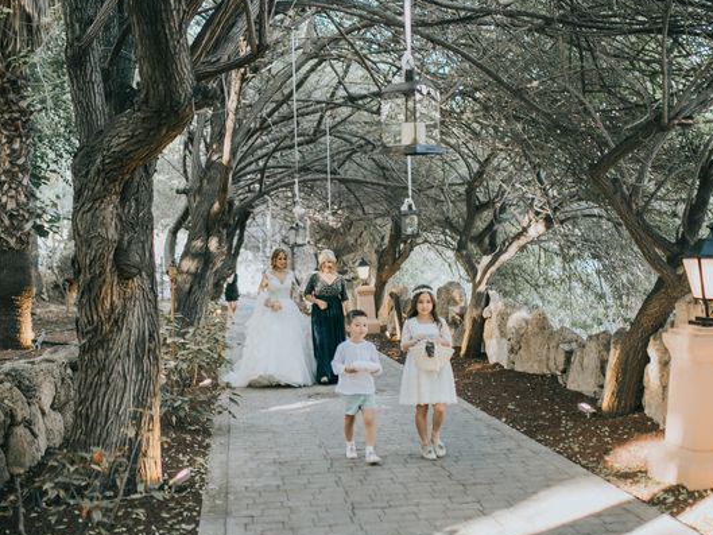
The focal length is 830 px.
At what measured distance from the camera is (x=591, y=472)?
24.7 ft

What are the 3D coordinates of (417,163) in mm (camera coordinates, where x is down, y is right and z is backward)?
(-2329, 1360, -18728)

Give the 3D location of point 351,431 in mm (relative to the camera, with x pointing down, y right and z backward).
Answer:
(1623, -54, -8207)

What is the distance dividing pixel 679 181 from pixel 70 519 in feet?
27.1

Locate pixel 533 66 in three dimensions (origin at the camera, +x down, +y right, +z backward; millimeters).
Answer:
(-2250, 1977, -9376)

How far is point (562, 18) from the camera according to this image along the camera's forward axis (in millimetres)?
7342

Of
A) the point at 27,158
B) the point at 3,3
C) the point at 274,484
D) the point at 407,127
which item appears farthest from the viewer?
the point at 27,158

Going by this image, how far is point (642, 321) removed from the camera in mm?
8896

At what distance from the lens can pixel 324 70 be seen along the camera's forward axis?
22.7 meters

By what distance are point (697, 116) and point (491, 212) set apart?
8872mm

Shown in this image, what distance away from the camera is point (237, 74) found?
10582mm

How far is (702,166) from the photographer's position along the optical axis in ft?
29.7

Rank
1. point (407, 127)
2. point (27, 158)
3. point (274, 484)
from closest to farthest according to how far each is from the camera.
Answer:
point (407, 127)
point (274, 484)
point (27, 158)

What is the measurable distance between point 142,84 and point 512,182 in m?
9.39

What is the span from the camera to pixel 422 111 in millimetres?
6306

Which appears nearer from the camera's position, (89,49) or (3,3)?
(89,49)

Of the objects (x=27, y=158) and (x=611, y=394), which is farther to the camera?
(x=27, y=158)

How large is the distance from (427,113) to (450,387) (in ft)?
9.74

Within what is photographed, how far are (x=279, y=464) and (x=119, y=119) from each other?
3848mm

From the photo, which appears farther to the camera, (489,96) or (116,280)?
(489,96)

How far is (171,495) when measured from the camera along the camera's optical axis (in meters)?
6.63

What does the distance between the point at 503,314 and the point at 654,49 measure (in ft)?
21.6

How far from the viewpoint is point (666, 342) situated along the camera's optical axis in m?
7.28
